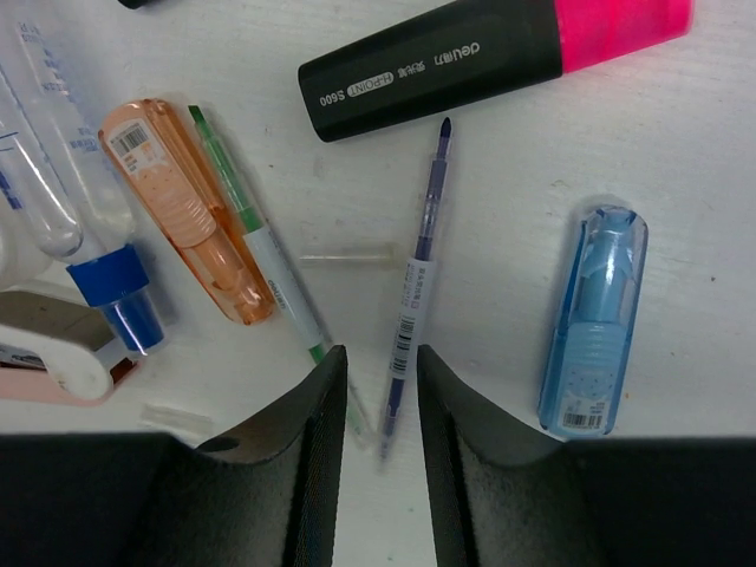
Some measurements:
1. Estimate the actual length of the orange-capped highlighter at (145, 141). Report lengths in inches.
3.3
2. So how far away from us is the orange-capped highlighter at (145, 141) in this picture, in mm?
148
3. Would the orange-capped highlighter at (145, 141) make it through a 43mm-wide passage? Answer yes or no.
yes
